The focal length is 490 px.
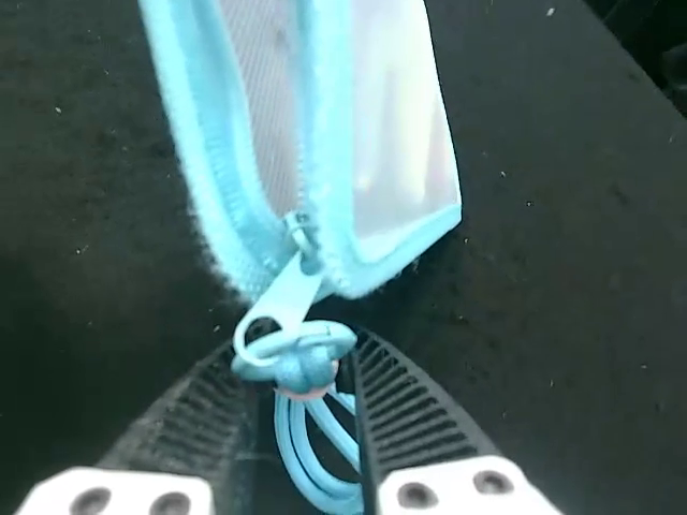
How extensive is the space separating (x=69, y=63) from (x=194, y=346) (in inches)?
5.72

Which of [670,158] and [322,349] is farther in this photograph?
[670,158]

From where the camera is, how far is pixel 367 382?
0.348 ft

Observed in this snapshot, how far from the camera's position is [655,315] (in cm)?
28.6

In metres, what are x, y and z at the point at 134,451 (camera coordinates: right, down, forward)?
(-0.034, 0.033, 0.082)

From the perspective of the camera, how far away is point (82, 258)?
19.7 cm

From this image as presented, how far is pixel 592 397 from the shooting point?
0.253 metres

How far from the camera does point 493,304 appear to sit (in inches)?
10.03

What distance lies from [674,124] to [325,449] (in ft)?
1.163

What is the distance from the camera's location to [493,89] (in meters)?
0.315

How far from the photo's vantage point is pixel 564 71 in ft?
1.132

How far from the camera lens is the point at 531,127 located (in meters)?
0.313

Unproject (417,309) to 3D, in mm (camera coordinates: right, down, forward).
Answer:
(39, 28, 239)

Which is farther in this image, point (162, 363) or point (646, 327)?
point (646, 327)

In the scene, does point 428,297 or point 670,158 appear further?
point 670,158

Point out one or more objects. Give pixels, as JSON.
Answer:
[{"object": "slider", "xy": [298, 231]}]

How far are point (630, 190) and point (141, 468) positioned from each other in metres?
0.337

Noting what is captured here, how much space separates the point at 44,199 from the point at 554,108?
0.303m
